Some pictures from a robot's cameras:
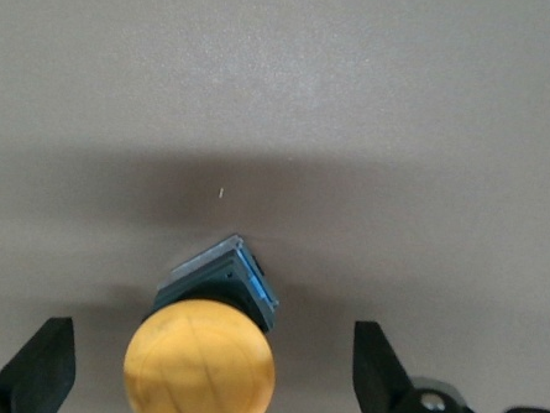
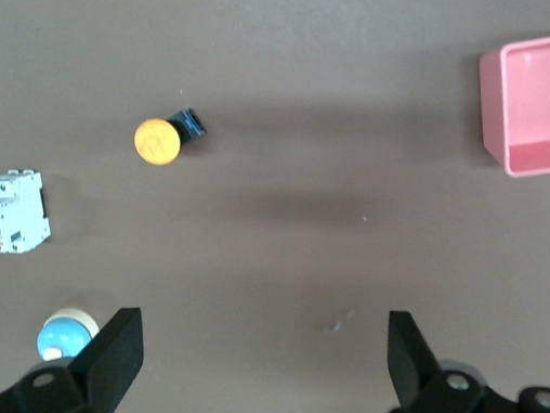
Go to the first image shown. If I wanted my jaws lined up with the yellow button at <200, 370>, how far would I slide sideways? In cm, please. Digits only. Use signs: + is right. -0.2
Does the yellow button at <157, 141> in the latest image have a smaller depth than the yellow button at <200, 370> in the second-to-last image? nope
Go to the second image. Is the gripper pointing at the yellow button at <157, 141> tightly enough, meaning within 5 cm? nope
